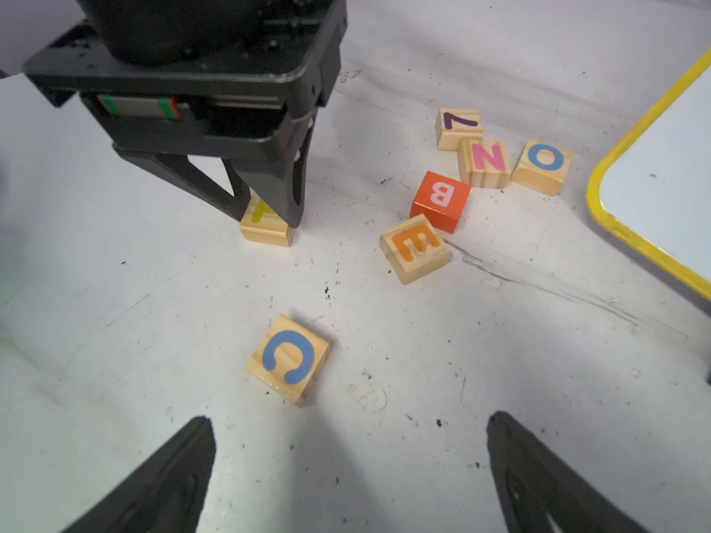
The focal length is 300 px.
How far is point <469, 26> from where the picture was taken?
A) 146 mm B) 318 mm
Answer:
B)
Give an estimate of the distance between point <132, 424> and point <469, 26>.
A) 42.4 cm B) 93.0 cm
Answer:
A)
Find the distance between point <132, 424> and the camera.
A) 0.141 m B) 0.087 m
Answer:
A)
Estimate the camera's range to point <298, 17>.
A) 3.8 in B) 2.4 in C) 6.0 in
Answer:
A)
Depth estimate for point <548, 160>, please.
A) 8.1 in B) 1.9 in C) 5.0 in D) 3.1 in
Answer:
A)
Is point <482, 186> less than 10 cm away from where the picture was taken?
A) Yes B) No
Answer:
B)
